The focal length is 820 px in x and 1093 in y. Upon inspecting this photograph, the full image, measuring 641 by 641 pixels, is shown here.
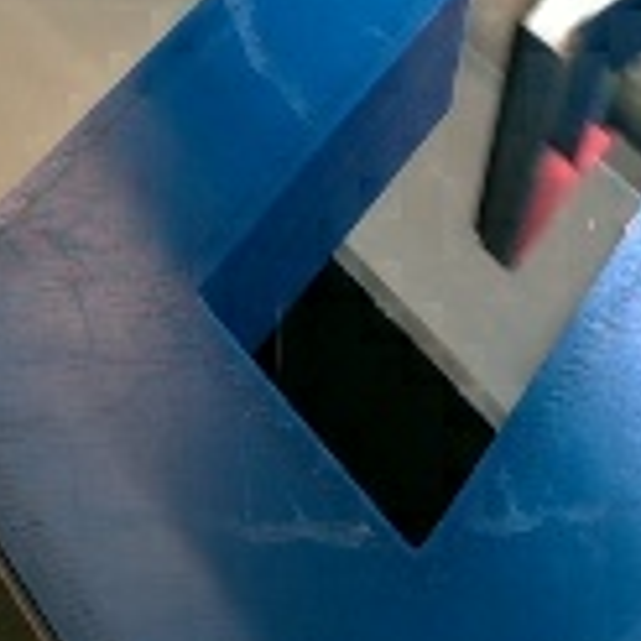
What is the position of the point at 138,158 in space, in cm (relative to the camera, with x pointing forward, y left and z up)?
(17.3, 3.9, 2.6)

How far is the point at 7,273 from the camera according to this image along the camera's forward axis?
164 mm

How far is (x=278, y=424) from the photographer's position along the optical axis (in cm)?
15.2

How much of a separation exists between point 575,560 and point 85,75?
0.628ft

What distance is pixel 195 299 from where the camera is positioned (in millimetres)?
161

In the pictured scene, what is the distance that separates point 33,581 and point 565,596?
0.085m

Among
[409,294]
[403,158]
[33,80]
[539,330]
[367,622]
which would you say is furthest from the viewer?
[539,330]

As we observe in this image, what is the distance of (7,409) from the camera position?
14.0cm

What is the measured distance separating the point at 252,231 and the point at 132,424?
3.9 cm

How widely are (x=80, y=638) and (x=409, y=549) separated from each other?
55 millimetres

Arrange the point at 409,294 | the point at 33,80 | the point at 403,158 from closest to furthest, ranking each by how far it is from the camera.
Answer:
the point at 403,158 → the point at 33,80 → the point at 409,294

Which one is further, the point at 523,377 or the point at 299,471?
the point at 523,377

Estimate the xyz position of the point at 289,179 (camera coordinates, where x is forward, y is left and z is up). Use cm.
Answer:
(17.2, 0.7, 2.3)

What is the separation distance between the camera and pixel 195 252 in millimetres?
165

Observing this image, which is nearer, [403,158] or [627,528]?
[627,528]

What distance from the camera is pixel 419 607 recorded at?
0.459 ft

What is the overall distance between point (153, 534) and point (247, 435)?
0.021 metres

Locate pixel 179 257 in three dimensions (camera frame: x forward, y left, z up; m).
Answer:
(0.164, 0.028, 0.010)

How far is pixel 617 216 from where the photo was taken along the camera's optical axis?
46.0 centimetres

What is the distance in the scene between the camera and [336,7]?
0.188 meters

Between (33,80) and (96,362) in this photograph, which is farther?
(33,80)

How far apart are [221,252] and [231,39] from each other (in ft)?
0.142

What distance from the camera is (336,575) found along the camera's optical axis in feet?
0.467
